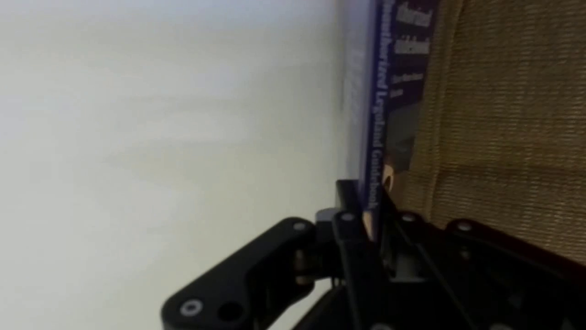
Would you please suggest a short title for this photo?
Gripper Meets Purple Guidebook
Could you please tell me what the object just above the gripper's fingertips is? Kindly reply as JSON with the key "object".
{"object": "book"}
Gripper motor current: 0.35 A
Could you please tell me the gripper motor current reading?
The gripper motor current is 0.35 A.
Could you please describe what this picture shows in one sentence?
A black gripper is at the spine of a purple guidebook, with a pale, plain surface on the left and brown woven fabric on the right.
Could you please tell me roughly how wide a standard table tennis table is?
A standard table tennis table is about 1.525 metres wide.
Say the depth of the sofa fabric at (513,106). [cm]
26.2
